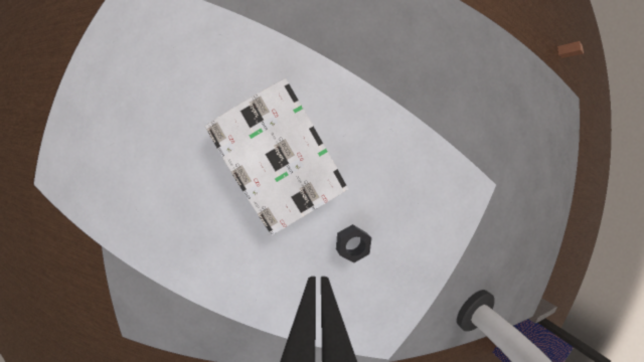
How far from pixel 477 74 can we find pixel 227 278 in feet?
1.54

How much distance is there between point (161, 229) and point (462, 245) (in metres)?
0.44

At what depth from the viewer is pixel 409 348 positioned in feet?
1.17

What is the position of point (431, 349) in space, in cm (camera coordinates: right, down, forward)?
(21.6, 33.3, 37.0)

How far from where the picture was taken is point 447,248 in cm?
33.5

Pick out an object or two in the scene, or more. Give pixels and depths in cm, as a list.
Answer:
- nut (357, 250): 29.5 cm
- box (277, 156): 24.1 cm

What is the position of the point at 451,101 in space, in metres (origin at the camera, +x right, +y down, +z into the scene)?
(0.185, -0.115, 0.304)

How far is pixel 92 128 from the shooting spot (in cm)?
21.9

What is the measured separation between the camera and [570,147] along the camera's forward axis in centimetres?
39.0

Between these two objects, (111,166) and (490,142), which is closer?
(111,166)

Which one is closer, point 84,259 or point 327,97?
point 327,97

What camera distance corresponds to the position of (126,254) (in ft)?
0.82

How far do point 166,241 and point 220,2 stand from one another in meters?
0.31

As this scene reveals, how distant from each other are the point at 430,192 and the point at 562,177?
1.478ft

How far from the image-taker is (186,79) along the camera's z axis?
24.0cm

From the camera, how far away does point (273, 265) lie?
0.29 m

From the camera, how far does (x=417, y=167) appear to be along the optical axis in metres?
0.31

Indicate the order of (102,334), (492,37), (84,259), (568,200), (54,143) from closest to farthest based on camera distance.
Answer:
(54,143)
(492,37)
(568,200)
(84,259)
(102,334)
